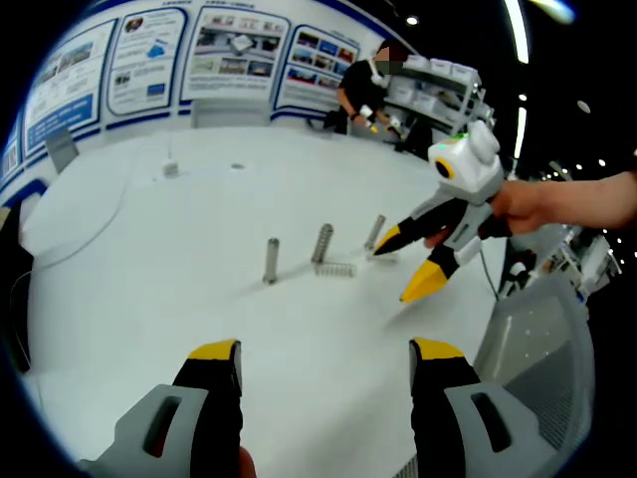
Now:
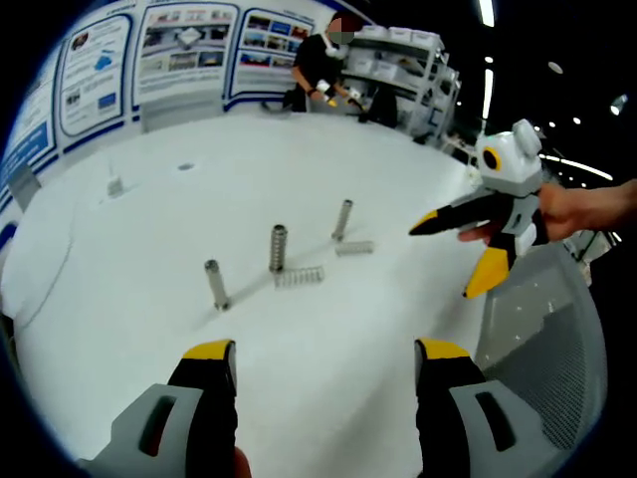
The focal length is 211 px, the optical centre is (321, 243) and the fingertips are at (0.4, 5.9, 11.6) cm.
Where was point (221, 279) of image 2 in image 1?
[277, 256]
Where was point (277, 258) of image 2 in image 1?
[320, 251]
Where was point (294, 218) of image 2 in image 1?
[334, 224]
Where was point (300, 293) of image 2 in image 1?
[334, 284]
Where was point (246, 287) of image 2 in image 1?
[289, 270]
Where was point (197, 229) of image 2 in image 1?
[248, 219]
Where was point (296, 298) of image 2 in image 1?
[331, 285]
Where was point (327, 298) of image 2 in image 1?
[356, 290]
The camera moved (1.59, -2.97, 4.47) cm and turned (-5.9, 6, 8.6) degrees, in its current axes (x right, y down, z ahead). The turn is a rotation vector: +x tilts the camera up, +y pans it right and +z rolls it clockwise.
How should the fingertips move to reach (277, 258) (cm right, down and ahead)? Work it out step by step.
In image 1: (320, 251)
Lens distortion: small
With the camera's turn undone = (320, 251) rotated by (5.9, -6, -8.6) degrees = (297, 231)
Shift in y = 231 - 258 = -27 px
Pixels from centre = 231 - 243 = -12 px
Depth = (focal length * move down - pixels from centre * move ahead) / shift = (211 * (-2.97) - (-12) * 4.47) / (-27) = (-626.67 - (-53.64)) / (-27) = -573.03 / (-27) = 21.2 cm
Right of the camera: about -4.6 cm
Down from the camera: about 1.5 cm
Offset = (right, down, depth) - fingertips = (-4.6, 1.5, 21.2) - (0.4, 5.9, 11.6) = (-5.0, -4.4, 9.6) cm
If I closed now, would that point be between the fingertips? no
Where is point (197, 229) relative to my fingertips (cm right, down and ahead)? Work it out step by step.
In image 1: (248, 219)
Lens distortion: too large to triangulate
Depth: about 24.5 cm
Right of the camera: about -16.5 cm
Down from the camera: about -1.9 cm
Offset = (right, down, depth) - fingertips = (-16.5, -1.9, 24.5) - (0.4, 5.9, 11.6) = (-16.9, -7.8, 12.9) cm
If I closed now, would that point be between the fingertips? no
